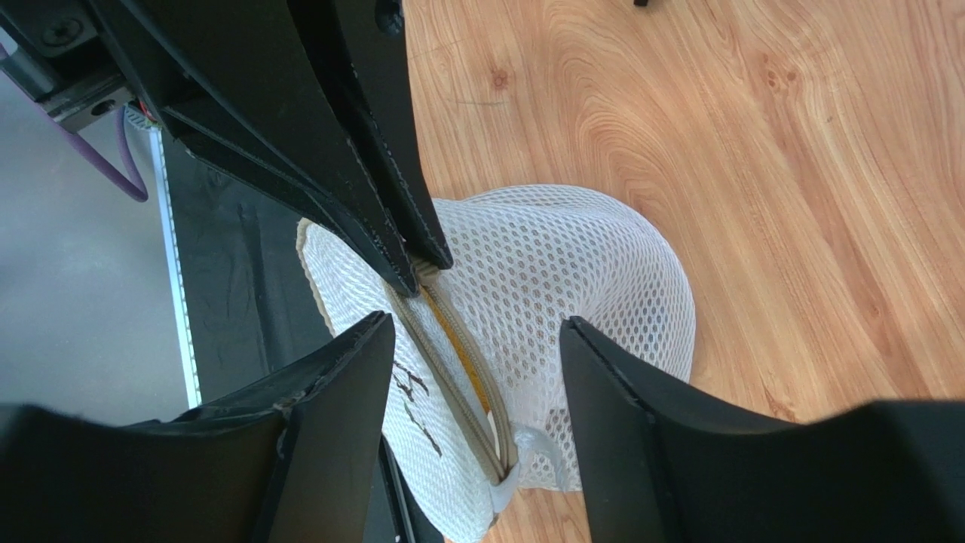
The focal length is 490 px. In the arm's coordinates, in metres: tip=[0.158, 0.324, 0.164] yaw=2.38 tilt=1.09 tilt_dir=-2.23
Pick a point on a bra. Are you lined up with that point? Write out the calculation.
Bra: at (462, 346)
Spot straight below the gripper: (481, 328)
Error right in the image ≈ -0.005 m
Error up in the image ≈ -0.006 m
Image right, in the arm's axes = (cos(yaw), sin(yaw)) = (cos(2.38), sin(2.38)) = (-0.724, 0.690)
Image up, in the arm's axes = (-sin(yaw), cos(yaw)) = (-0.690, -0.724)
Move = error right × image right + error up × image up = -0.005 × (-0.724, 0.690) + (-0.006) × (-0.690, -0.724) = (0.008, 0.001) m
New position = tip + move = (0.158, 0.324) + (0.008, 0.001) = (0.166, 0.325) m
Distance to move = √(0.008² + 0.001²) = 0.008 m
Lined up (within 0.02 m)? 0.008 < 0.02, so yes
